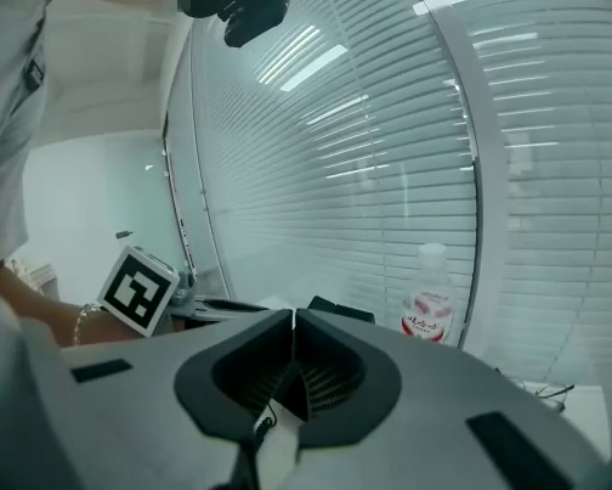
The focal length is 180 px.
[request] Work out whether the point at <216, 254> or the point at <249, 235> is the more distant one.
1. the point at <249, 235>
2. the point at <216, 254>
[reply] 2
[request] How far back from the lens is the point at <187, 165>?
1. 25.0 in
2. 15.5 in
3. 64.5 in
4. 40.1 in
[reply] 4
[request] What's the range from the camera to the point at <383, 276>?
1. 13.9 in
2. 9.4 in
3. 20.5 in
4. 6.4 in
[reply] 1
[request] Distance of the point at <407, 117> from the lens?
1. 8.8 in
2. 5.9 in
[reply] 1
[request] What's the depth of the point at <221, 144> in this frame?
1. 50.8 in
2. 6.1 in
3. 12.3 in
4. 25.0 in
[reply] 4
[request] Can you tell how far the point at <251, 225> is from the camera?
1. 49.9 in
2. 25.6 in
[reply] 2
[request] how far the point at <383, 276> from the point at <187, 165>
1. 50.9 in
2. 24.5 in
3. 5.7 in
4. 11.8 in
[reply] 1
